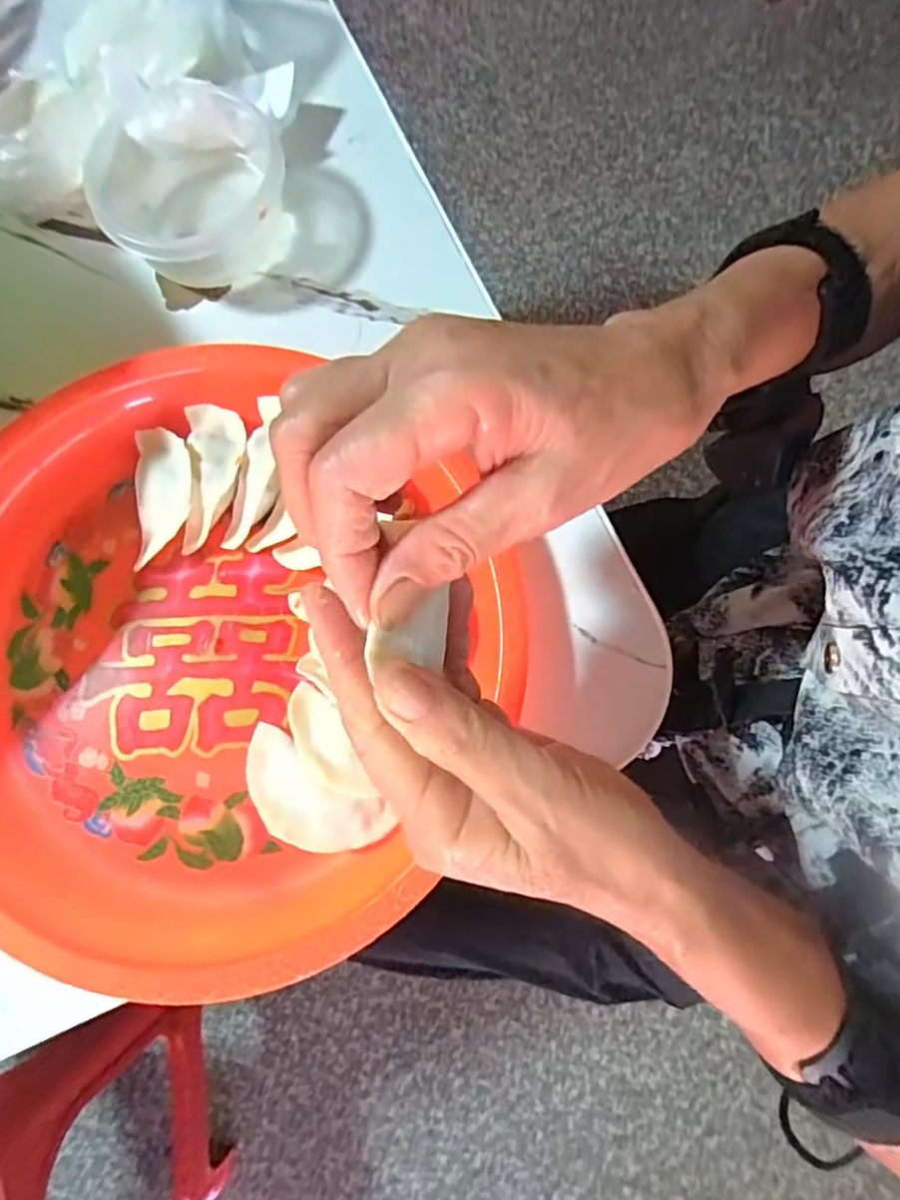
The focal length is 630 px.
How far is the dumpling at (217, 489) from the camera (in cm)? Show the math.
Edge pixels: (202, 404), (198, 550)
Physical size ≈ 7.5 cm
Size in pixels = √((202 - 198)² + (550 - 404)²) = 146 px
Distance = focal length · physical size / size in pixels = 630 · 7.5 / 146 = 32.4 cm
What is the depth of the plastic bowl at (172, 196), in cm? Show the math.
Edge pixels: (189, 78), (190, 289)
Physical size ≈ 11.5 cm
Size in pixels = √((190 - 189)² + (289 - 78)²) = 211 px
Distance = focal length · physical size / size in pixels = 630 · 11.5 / 211 = 34.3 cm
